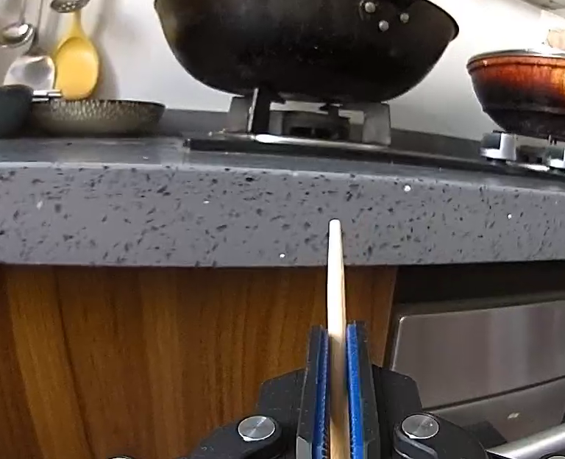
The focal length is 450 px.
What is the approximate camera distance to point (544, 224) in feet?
0.783

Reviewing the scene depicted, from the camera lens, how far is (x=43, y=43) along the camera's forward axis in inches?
25.07

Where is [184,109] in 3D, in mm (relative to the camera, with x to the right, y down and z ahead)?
(-169, -202, 739)

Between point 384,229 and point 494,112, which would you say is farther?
point 494,112

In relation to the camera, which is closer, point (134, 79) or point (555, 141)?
point (555, 141)

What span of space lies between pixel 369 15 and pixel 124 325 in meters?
0.317

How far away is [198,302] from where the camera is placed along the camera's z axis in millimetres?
228

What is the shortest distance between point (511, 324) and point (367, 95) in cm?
29.2

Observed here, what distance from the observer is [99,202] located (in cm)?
17.9

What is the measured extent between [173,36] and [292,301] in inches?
13.55

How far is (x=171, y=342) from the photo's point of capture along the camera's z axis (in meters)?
0.229

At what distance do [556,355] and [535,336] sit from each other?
4.1 centimetres

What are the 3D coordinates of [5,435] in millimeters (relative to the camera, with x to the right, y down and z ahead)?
(-172, 122, 216)

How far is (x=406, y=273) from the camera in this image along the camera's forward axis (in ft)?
0.984

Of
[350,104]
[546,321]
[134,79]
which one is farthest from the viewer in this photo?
[134,79]

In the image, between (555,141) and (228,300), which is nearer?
(228,300)

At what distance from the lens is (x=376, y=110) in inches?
19.33

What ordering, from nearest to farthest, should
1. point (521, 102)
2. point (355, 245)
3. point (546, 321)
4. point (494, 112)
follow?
point (355, 245), point (546, 321), point (521, 102), point (494, 112)

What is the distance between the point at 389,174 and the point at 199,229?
9.6 cm

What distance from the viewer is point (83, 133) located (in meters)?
0.498

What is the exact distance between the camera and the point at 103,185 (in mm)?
178

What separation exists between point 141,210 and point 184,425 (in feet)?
0.439

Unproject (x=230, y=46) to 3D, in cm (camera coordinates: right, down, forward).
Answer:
(-5.3, -17.3, 40.7)
